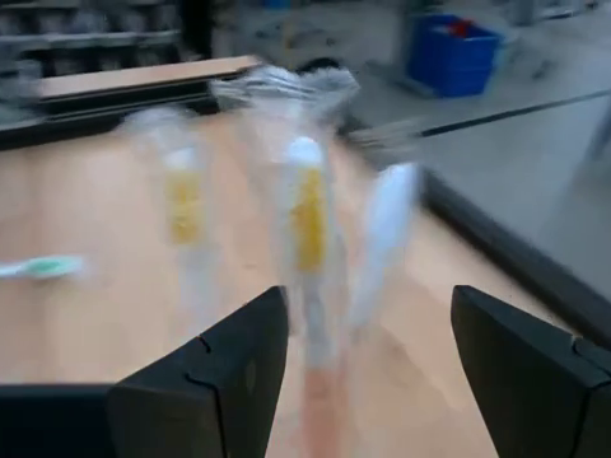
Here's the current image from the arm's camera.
Operator: How far to the left or right of where the gripper is pointing is the green-white toothbrush?
Robot: 201 mm left.
Operator: Estimate the distance from the camera to the green-white toothbrush.
Robot: 278 mm.
